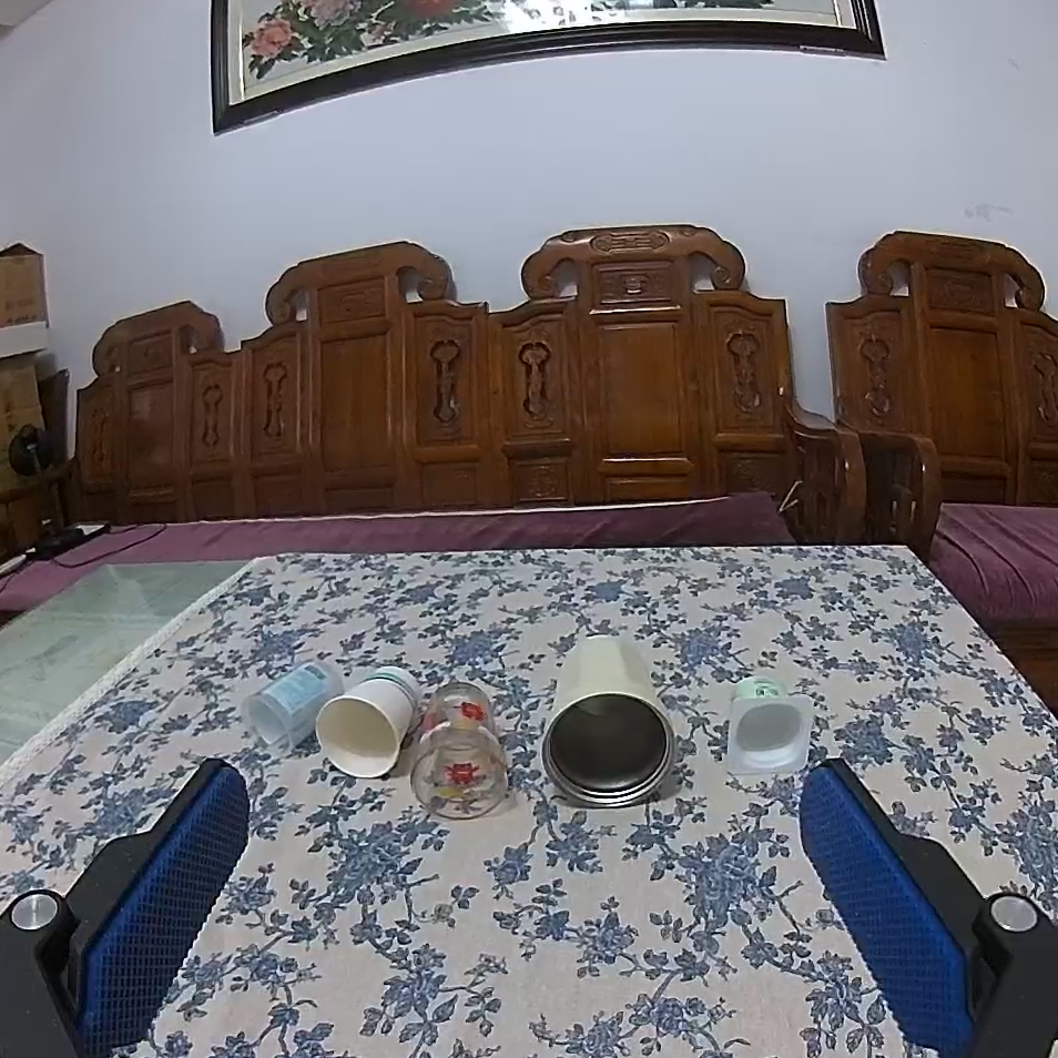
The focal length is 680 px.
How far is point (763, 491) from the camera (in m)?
1.469
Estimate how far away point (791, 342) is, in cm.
142.5
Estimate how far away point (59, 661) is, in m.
0.749
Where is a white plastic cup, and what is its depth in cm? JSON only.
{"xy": [364, 723], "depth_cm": 50.2}
